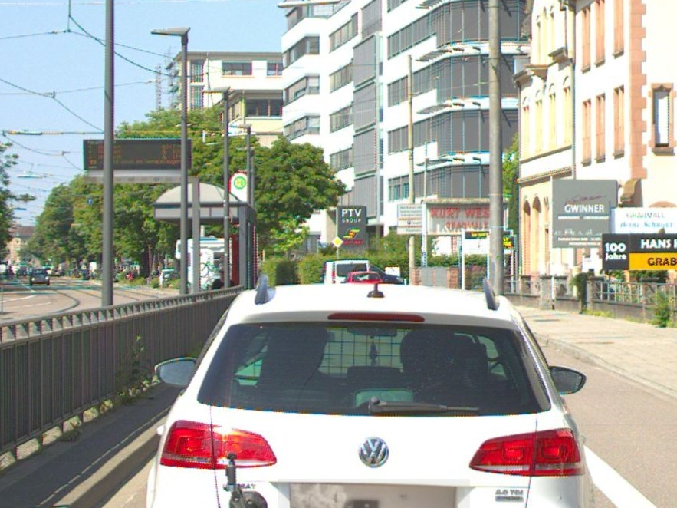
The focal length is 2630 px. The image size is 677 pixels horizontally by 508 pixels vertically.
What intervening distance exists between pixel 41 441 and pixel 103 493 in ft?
6.50

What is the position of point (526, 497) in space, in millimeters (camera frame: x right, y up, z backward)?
(657, -846, -9173)

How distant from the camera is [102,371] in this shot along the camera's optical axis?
22249 millimetres

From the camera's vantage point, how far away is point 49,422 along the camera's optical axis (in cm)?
1867

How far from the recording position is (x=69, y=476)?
1768 cm

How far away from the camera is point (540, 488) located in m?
8.98

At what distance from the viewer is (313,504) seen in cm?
911

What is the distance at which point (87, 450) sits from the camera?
20324 millimetres

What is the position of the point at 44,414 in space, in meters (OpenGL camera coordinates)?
(-2.07, -1.12, -18.54)

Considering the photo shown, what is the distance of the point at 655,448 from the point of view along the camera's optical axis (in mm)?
22618

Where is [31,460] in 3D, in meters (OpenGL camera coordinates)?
(-2.04, -1.36, -17.59)

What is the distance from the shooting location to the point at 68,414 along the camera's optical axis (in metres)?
19.8

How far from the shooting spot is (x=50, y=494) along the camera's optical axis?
53.6 feet
